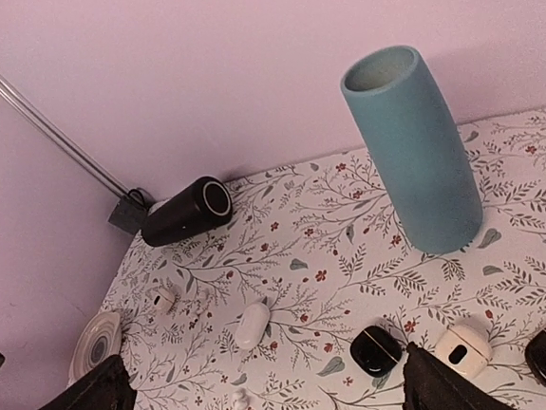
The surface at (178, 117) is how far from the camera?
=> roughly 0.596 m
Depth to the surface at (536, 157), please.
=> roughly 0.311 m
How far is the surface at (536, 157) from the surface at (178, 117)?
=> roughly 0.598 m
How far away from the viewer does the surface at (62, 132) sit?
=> roughly 0.740 m
